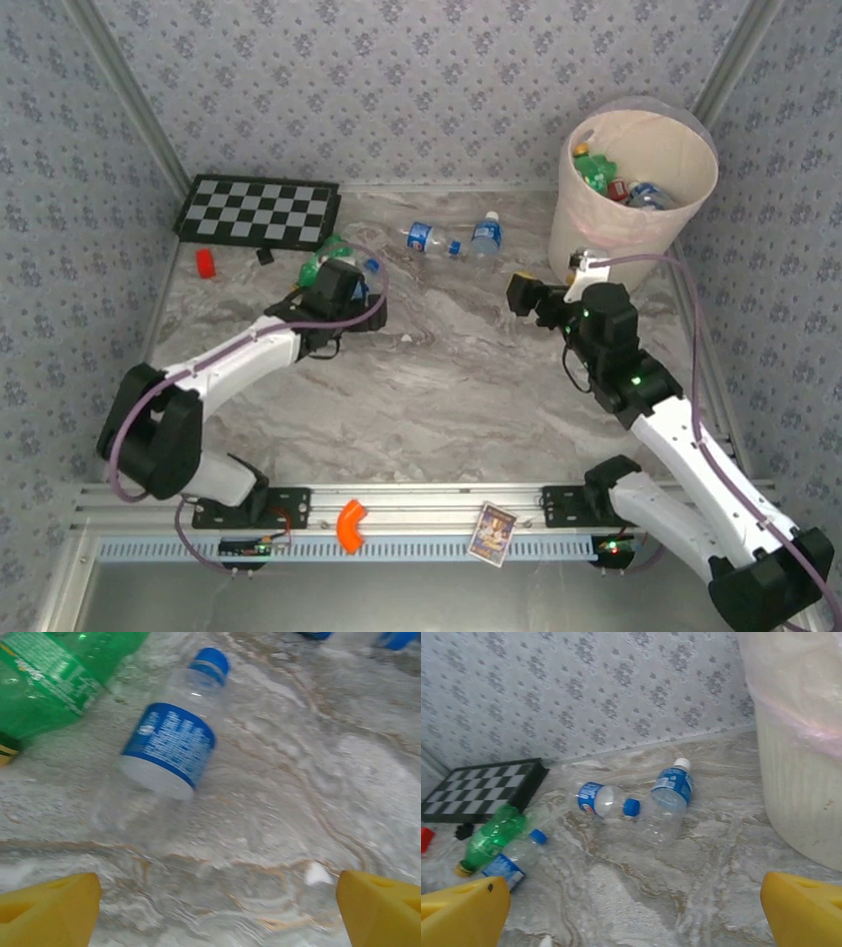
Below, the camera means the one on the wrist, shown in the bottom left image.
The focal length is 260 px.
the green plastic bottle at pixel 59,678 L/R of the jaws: Left
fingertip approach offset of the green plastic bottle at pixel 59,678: 10.6 cm
